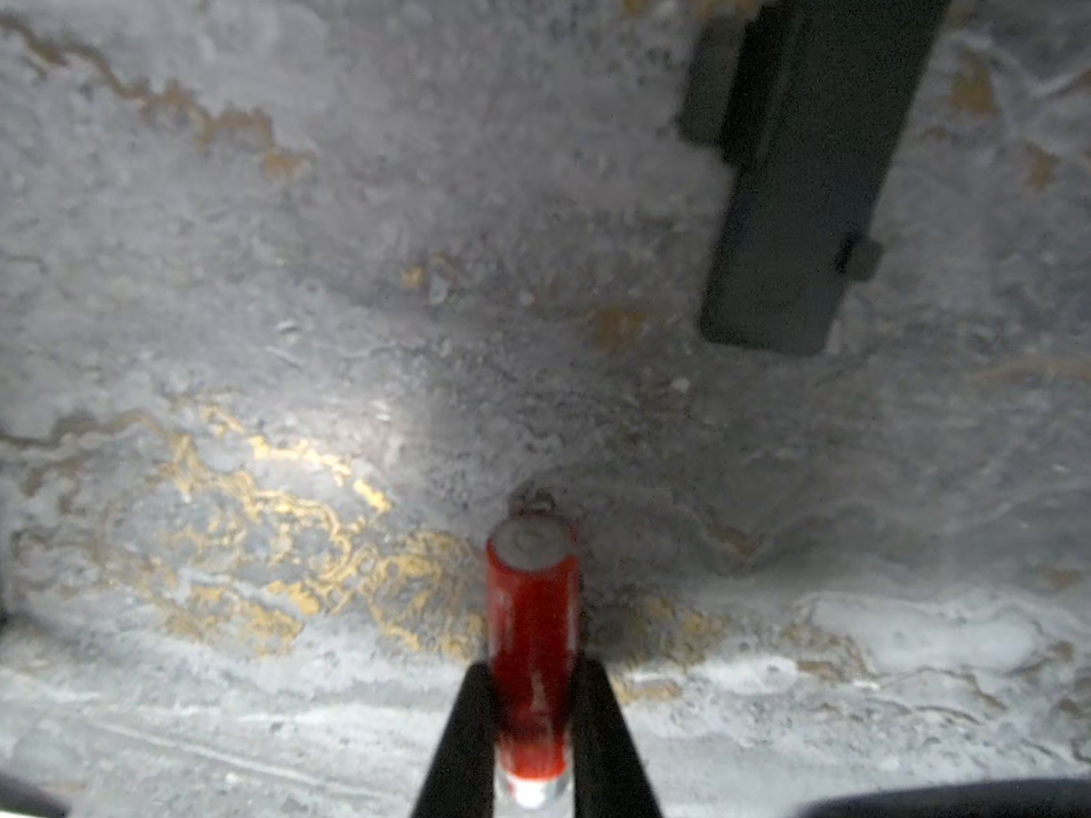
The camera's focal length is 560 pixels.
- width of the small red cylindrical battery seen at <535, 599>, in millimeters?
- Maybe 14 millimetres.
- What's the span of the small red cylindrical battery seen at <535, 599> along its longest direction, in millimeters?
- About 48 millimetres.
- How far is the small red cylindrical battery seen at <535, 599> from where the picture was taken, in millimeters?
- Close to 82 millimetres.
